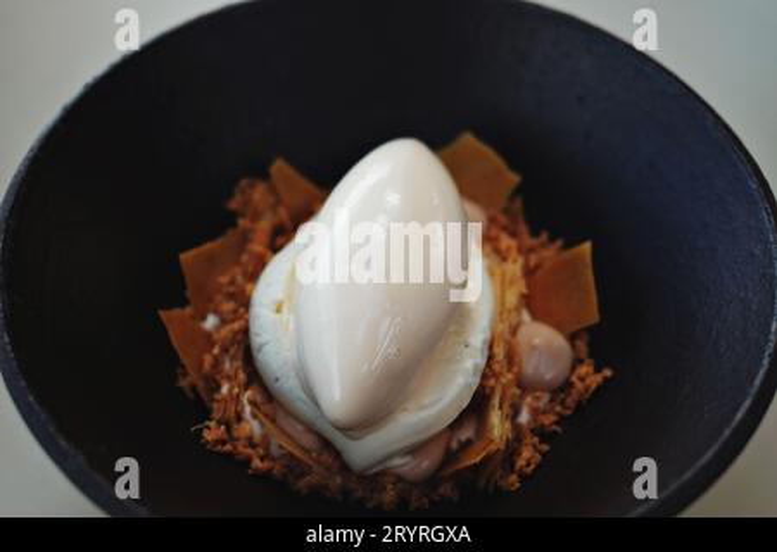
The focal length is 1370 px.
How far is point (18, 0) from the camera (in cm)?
34.2
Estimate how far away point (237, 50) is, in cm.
28.6
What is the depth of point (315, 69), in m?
0.293
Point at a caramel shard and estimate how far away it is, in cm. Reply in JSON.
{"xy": [565, 290], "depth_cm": 28.2}
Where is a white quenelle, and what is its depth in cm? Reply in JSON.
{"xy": [372, 325], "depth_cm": 24.3}
